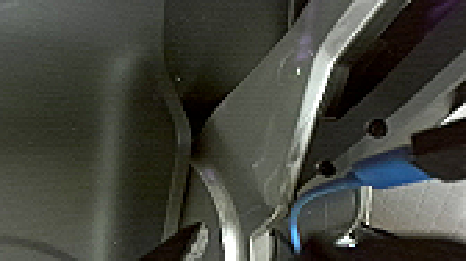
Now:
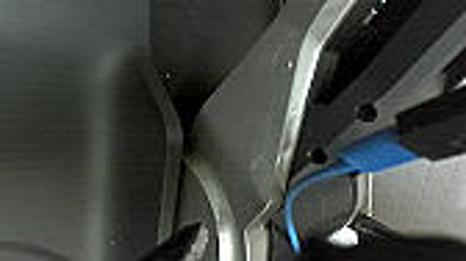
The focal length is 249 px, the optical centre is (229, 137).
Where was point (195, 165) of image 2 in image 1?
[202, 169]
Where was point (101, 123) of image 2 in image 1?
[111, 123]
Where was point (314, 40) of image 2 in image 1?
[328, 54]
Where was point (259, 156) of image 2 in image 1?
[267, 165]
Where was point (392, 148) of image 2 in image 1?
[403, 168]
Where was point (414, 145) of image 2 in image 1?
[428, 167]
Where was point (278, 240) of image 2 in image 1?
[282, 248]
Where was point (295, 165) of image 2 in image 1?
[303, 175]
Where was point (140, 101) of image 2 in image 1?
[151, 103]
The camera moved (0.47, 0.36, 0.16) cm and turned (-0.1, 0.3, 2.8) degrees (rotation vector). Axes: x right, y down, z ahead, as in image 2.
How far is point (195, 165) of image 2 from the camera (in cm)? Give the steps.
Same point in image 1: (202, 169)
Lens distortion: small
Without the rotation = (202, 169) rotated by (0.1, -0.3, -2.8) degrees = (202, 170)
Shift in x = 202 - 195 = 7 px, too small to triangulate
Depth by eye: about 15.5 cm
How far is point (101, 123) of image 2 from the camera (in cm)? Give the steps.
Same point in image 1: (111, 123)
Lens distortion: small
Without the rotation = (111, 123) rotated by (0.1, -0.3, -2.8) degrees = (109, 128)
Shift in x = 109 - 101 = 8 px, too small to triangulate
Depth by eye: about 15.7 cm
